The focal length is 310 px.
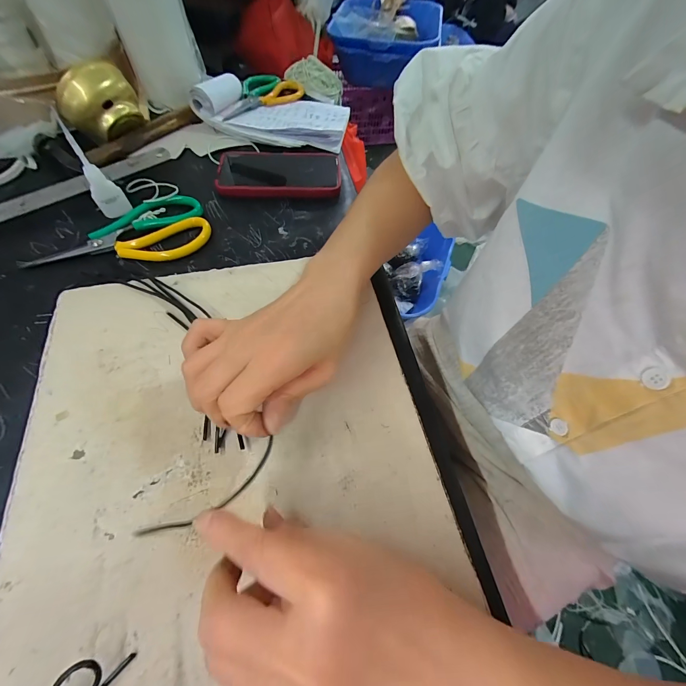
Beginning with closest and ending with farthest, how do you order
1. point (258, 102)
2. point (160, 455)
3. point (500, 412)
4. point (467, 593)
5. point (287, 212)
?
point (467, 593) < point (160, 455) < point (500, 412) < point (287, 212) < point (258, 102)

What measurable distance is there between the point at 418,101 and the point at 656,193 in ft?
0.653

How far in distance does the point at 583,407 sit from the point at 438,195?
0.200 meters

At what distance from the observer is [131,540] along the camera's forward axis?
20.2 centimetres

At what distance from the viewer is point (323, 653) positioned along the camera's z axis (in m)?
0.114

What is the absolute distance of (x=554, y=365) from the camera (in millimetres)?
226

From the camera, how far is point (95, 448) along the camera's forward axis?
23.0cm

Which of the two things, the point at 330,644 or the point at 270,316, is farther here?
the point at 270,316

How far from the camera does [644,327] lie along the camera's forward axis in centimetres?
18.0

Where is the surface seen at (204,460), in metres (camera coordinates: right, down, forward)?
(-0.103, 0.087, 0.228)

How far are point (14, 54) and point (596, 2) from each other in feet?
2.238

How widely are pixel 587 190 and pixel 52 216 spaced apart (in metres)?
0.537

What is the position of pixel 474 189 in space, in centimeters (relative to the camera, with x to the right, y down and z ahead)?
(11.3, -13.1, 26.4)

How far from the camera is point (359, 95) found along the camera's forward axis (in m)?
1.886

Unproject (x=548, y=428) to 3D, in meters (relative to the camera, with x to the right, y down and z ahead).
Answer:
(0.160, 0.067, 0.240)

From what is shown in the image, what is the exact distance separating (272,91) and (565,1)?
1.674 feet

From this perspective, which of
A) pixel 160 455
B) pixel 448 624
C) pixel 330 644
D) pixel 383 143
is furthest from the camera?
pixel 383 143

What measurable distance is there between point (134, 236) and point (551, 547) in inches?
22.19

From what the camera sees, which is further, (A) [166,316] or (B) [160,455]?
(A) [166,316]

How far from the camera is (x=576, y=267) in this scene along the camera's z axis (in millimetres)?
202

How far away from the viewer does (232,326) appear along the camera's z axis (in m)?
0.208

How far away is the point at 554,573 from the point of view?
30.2cm

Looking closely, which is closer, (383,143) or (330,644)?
(330,644)
